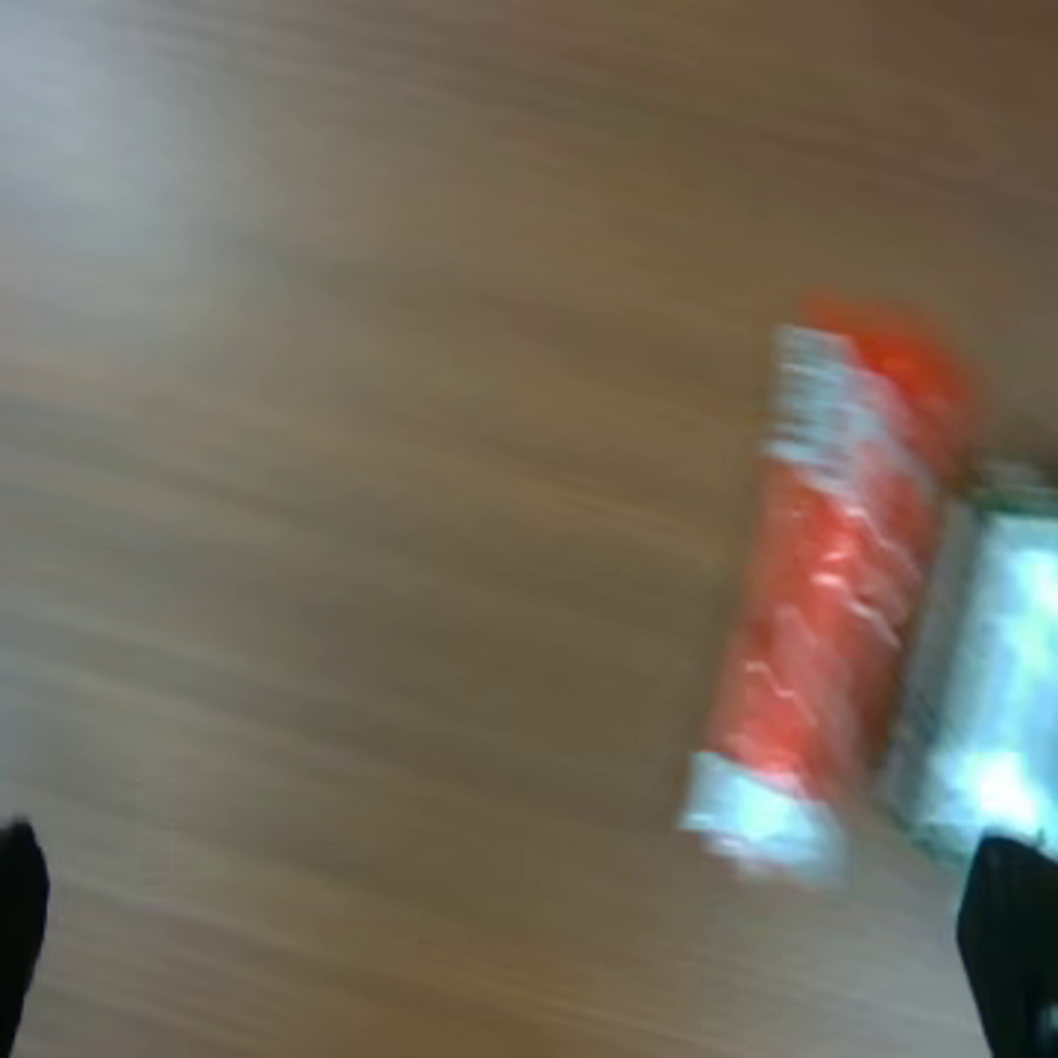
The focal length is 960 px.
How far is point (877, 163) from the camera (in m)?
0.231
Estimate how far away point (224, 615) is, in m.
0.278
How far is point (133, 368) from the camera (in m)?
0.262
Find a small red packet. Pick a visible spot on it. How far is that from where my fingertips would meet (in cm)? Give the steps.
Where the fingertips would meet: at (500, 876), depth ≈ 9.5 cm
Small red packet: at (868, 436), depth ≈ 24.7 cm
Ahead = object depth − fingertip depth = 24.7 − 9.5 = 15.2 cm
Right of the fingertips ≈ 9.5 cm
Down from the fingertips ≈ -5.8 cm
Straight-line distance = √(ahead² + right² + down²) = √(15.2² + 9.5² + (-5.8)²) = 18.8 cm
